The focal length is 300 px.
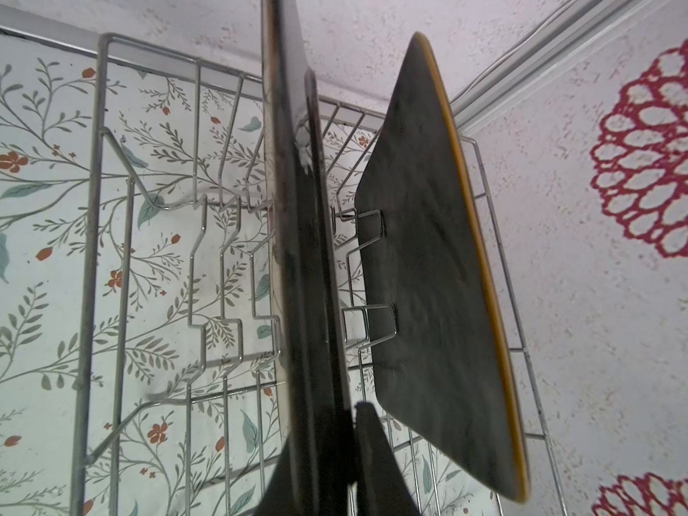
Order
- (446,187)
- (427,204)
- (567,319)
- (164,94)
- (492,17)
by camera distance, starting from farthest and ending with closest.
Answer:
(567,319)
(492,17)
(164,94)
(427,204)
(446,187)

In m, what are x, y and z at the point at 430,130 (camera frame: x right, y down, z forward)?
(0.043, -0.059, 0.146)

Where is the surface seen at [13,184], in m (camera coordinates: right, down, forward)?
(-0.240, -0.050, 0.209)

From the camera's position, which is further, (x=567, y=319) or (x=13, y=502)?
(x=567, y=319)

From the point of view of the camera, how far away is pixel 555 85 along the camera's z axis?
372mm

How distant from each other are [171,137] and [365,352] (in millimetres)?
281

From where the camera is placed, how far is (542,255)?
1.277ft

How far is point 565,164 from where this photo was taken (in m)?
0.37

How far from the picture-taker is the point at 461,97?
17.52 inches

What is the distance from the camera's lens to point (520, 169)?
40.9 centimetres

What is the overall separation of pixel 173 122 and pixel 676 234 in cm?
49.4

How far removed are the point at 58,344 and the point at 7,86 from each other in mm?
190

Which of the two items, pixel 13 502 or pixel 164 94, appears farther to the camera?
pixel 164 94

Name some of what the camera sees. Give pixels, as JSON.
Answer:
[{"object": "dark brown plate", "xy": [421, 268]}, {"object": "floral plate", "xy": [302, 268]}]

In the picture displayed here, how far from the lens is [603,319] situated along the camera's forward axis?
1.110ft

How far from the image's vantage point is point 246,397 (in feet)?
0.85

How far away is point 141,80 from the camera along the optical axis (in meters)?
0.27

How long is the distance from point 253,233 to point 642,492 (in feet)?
1.53
